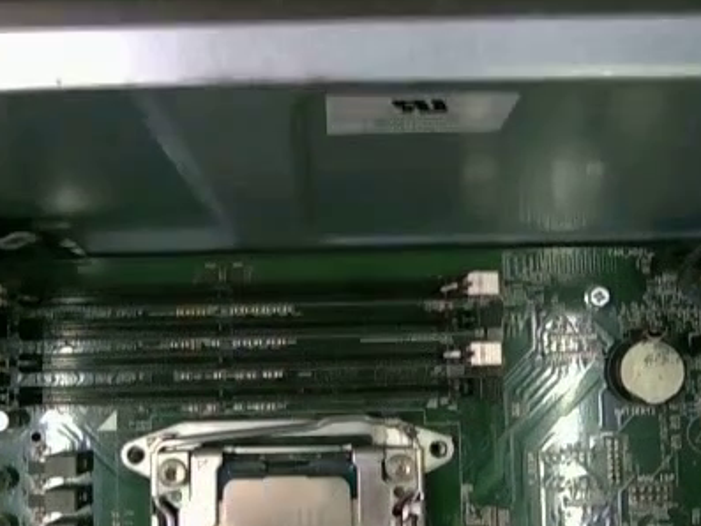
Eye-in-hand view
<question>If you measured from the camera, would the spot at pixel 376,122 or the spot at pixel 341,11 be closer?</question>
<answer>the spot at pixel 341,11</answer>
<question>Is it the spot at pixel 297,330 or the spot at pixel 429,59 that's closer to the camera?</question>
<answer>the spot at pixel 429,59</answer>
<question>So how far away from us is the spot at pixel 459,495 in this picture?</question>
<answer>214 mm</answer>
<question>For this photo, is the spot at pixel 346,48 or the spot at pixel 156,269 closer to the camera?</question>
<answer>the spot at pixel 346,48</answer>
